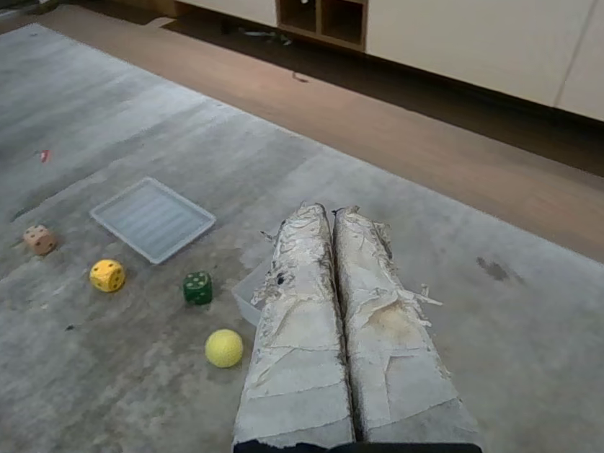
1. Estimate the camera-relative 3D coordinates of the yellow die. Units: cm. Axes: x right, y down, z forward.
-36.5, 4.8, 92.4
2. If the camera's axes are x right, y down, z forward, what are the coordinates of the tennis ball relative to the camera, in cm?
-11.7, 15.9, 79.2
